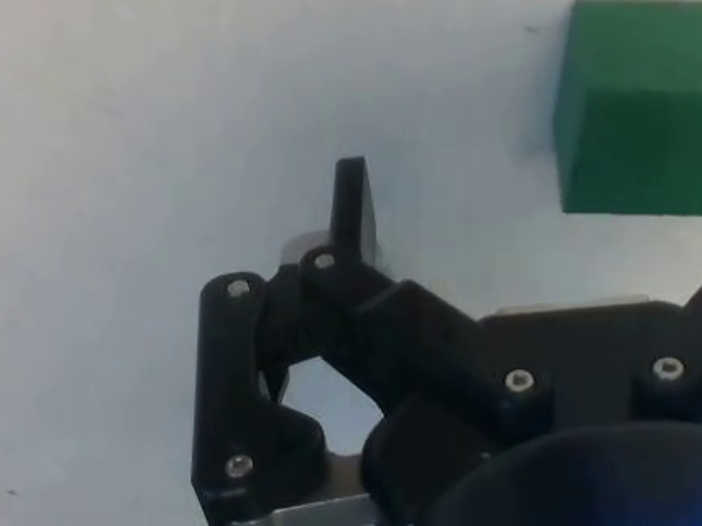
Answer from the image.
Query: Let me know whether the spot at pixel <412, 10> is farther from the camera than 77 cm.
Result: no
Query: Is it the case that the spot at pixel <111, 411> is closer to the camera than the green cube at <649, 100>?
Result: no
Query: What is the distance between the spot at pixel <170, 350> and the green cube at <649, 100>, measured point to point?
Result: 25.5 cm
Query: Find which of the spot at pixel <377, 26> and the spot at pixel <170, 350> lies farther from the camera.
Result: the spot at pixel <170, 350>
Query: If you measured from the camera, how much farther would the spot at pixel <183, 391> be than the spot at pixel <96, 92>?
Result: 12.1 cm
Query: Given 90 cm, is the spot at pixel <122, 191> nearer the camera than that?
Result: yes
